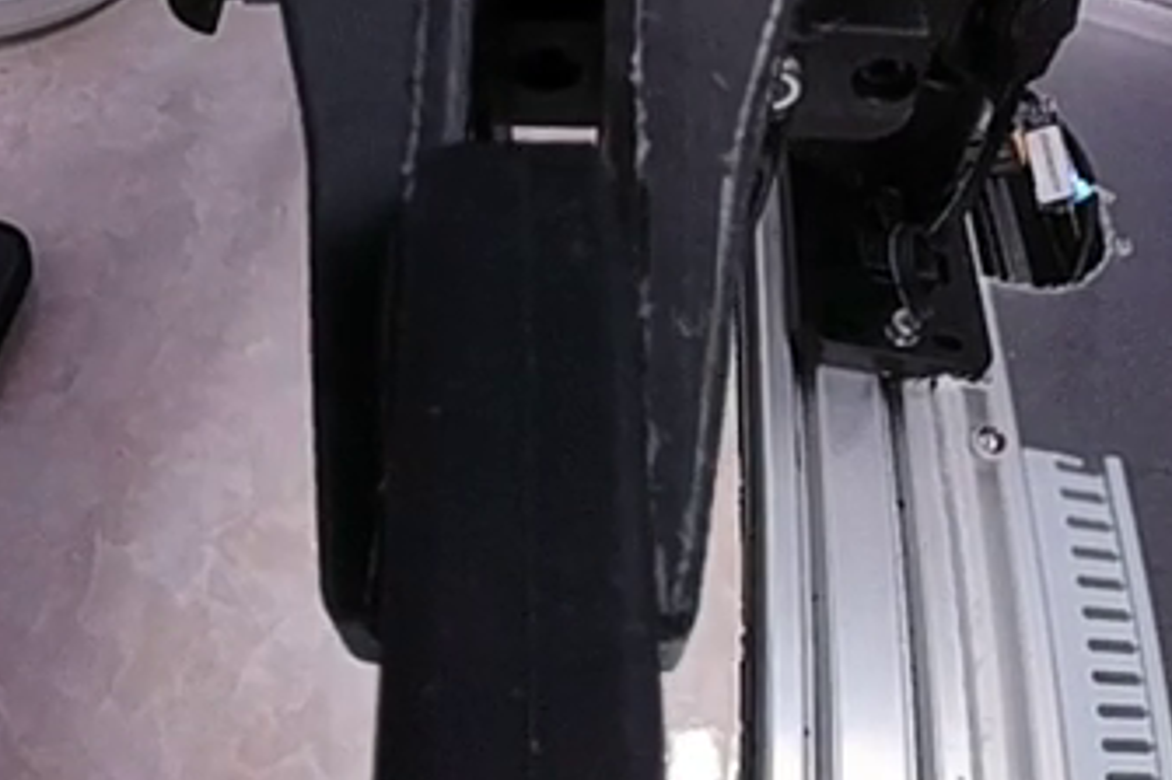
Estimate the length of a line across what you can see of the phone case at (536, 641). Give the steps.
Physical size ~ 1.1 cm
Edge pixels: (387, 635), (652, 646)
Apparent size = sqrt((652 - 387)**2 + (646 - 635)**2) = 265 px
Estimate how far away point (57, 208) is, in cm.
38.1
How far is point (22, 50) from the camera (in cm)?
42.9
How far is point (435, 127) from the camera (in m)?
0.083
